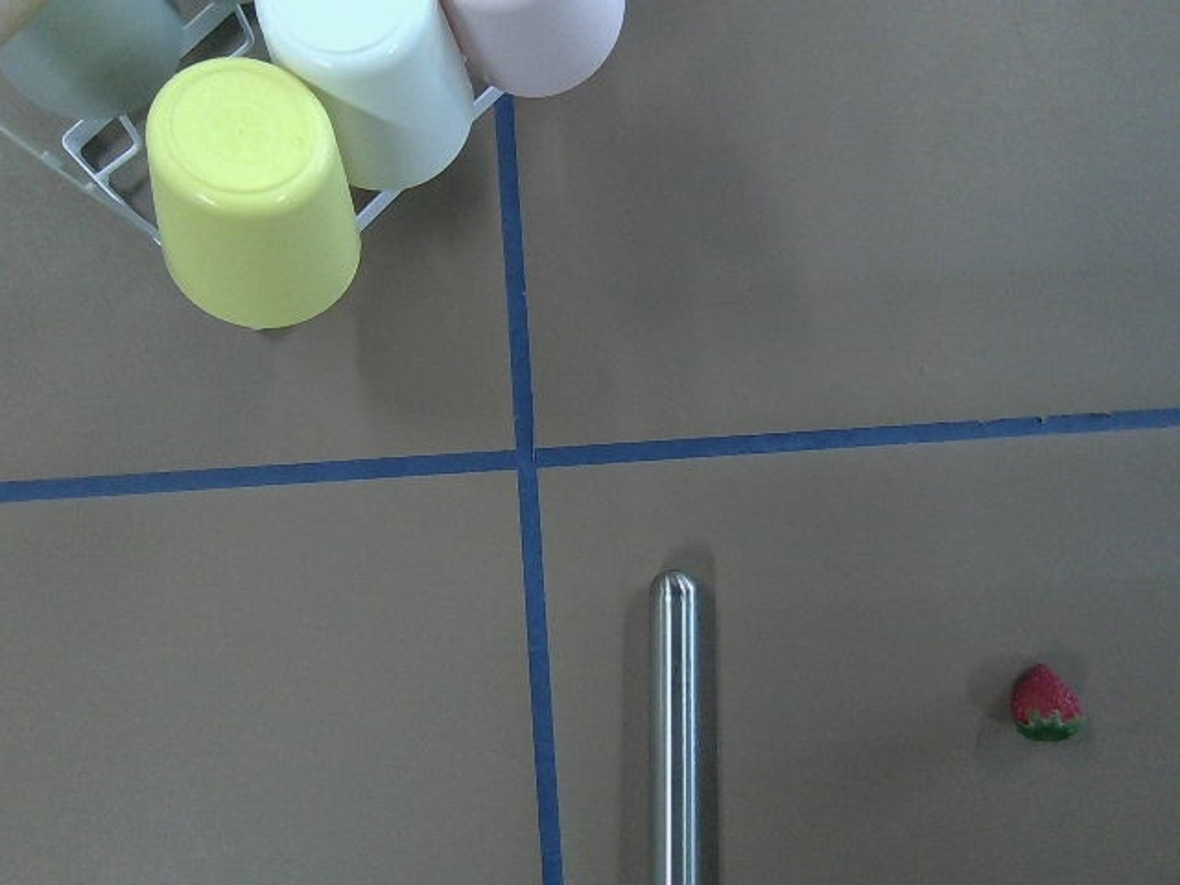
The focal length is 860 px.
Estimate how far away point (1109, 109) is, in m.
0.454
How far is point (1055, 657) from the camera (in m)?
0.432
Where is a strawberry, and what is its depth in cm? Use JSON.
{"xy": [1046, 710], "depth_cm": 40.6}
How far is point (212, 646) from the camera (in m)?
0.412
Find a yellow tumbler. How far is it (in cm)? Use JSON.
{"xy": [260, 240], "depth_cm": 28.9}
